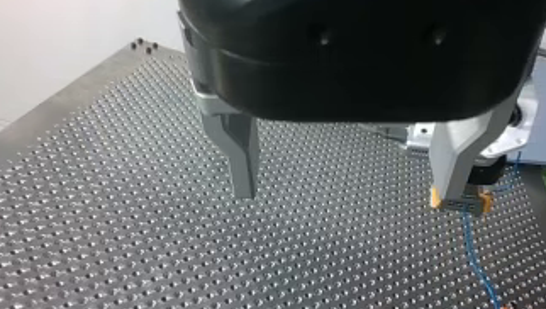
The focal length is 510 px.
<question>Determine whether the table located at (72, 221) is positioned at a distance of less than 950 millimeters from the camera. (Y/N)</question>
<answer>Y</answer>
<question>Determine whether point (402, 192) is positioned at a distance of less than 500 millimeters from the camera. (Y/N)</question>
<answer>N</answer>
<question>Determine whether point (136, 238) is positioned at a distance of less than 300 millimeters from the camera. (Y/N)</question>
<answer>N</answer>
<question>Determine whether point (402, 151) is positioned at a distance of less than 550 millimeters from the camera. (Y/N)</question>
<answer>N</answer>
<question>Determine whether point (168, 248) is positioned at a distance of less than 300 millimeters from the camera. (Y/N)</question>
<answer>N</answer>
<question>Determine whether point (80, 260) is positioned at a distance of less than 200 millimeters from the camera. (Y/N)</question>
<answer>N</answer>
